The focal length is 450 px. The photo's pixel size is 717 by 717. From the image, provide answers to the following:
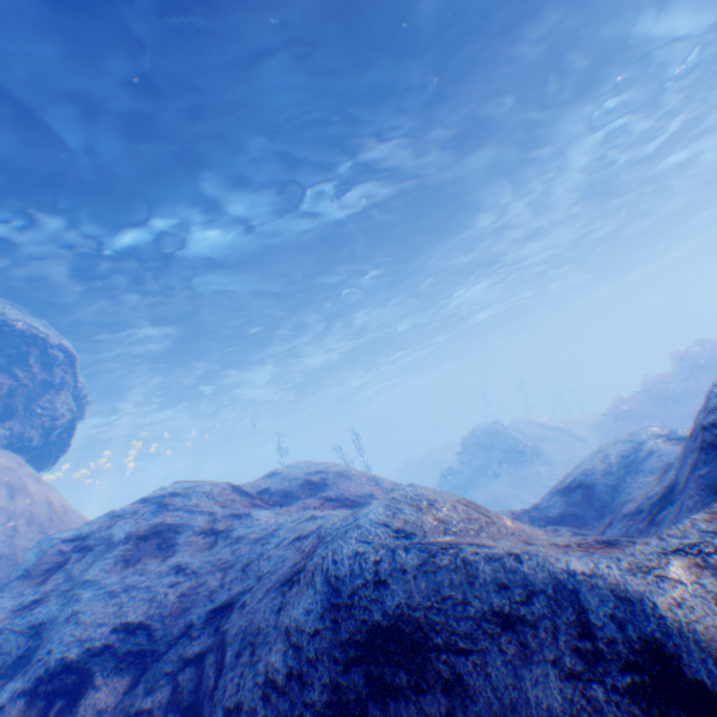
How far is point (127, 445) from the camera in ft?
113

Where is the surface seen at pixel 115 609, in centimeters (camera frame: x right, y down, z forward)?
(-276, 282, 509)

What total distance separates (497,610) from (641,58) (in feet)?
54.6

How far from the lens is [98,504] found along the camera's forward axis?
58.6 metres

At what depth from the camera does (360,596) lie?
10.9 feet

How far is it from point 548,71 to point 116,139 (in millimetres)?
11369

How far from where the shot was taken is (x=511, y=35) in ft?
35.1

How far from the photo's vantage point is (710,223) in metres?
37.2

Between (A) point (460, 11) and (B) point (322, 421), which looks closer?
(A) point (460, 11)

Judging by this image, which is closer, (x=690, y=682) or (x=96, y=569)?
(x=690, y=682)

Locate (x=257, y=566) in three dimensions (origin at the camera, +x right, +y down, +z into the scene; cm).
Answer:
(-108, 219, 484)

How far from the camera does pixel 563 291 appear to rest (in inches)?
1605

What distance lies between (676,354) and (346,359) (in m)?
20.2

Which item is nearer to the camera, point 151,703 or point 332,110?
point 151,703

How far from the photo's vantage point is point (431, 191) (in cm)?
1604

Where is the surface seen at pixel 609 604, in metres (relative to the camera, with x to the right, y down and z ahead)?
(1.42, 1.40, 2.75)

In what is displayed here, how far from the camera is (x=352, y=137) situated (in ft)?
38.9

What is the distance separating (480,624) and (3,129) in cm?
1079

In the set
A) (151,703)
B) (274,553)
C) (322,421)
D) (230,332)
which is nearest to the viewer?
(151,703)

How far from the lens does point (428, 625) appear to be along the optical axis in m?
3.07

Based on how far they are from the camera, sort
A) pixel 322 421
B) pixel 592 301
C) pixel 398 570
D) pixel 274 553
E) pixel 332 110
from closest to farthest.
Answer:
pixel 398 570 → pixel 274 553 → pixel 332 110 → pixel 592 301 → pixel 322 421

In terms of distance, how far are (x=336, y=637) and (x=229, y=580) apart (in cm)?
214

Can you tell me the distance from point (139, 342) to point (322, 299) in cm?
843
